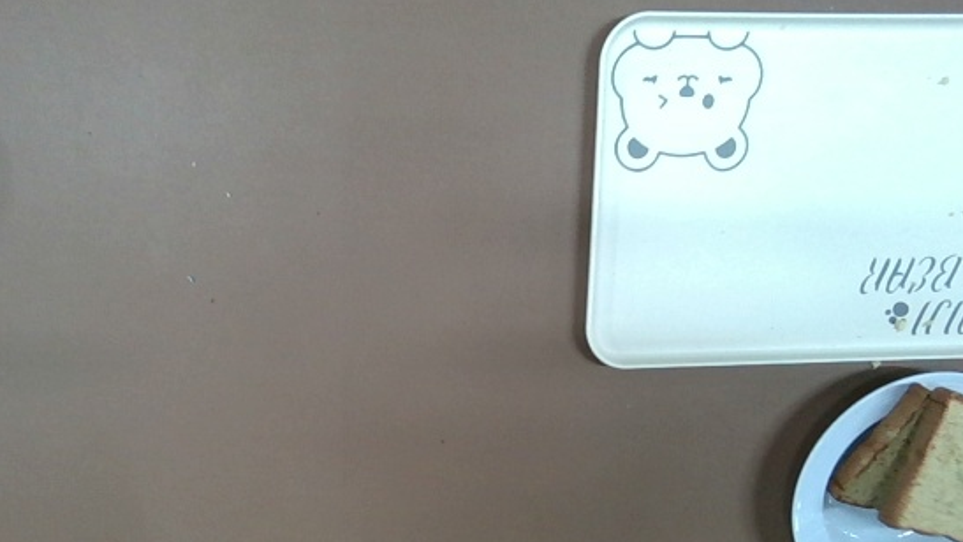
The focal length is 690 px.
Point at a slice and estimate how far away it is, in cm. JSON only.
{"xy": [863, 479], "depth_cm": 56.5}
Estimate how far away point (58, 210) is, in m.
0.50
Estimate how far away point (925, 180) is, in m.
0.54
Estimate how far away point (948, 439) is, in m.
0.52
